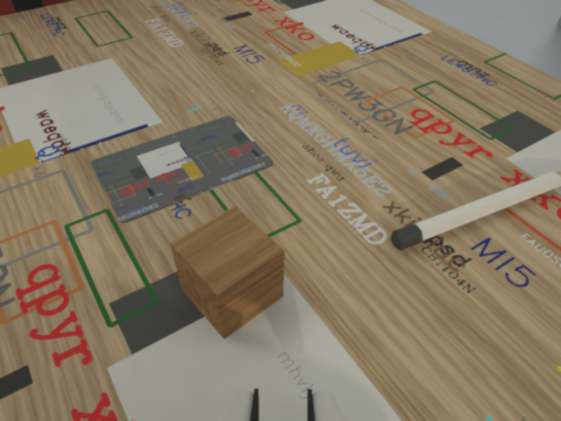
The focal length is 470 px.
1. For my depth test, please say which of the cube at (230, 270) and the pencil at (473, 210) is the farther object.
the pencil
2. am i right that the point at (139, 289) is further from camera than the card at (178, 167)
no
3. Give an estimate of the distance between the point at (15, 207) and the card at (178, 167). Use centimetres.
8.2cm
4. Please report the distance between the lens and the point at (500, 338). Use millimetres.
183mm
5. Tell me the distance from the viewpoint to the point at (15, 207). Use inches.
9.1in
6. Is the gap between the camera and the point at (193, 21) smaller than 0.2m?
no
